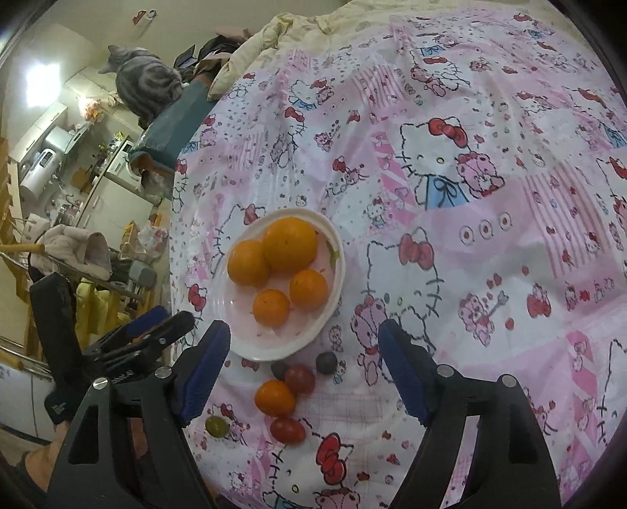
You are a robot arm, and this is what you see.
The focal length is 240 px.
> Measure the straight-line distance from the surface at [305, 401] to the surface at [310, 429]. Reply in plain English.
My estimate is 32 mm.
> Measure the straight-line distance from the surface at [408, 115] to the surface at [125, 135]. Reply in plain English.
My estimate is 3208 mm.
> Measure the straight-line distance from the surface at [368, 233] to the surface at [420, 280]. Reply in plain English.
My estimate is 79 mm.
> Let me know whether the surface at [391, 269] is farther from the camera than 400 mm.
no
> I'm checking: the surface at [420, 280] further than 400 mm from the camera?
no
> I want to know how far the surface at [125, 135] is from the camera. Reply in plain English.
2043 mm, roughly.
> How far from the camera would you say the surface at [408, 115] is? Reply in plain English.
264 mm from the camera.
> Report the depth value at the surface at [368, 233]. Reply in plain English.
248 mm from the camera.
